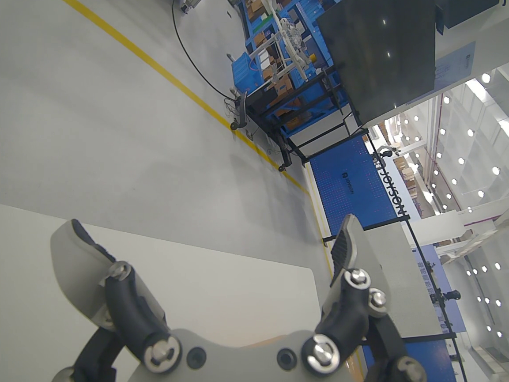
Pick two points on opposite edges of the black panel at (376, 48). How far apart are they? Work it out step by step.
True size ≈ 82.8 cm
Edges: (335, 66), (434, 24)
Size in the image = √((434 − 335)² + (66 − 24)²) = 108 px
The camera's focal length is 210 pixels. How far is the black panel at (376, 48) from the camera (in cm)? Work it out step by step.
Distance = focal length × true size ÷ size in the image = 210 × 82.8 ÷ 108 = 161.0 cm
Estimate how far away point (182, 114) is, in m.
1.540
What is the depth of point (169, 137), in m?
1.348
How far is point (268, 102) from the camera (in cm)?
234.6
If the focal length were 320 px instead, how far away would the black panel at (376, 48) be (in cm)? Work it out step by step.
Distance = focal length × true size ÷ size in the image = 320 × 82.8 ÷ 108 = 245.3 cm
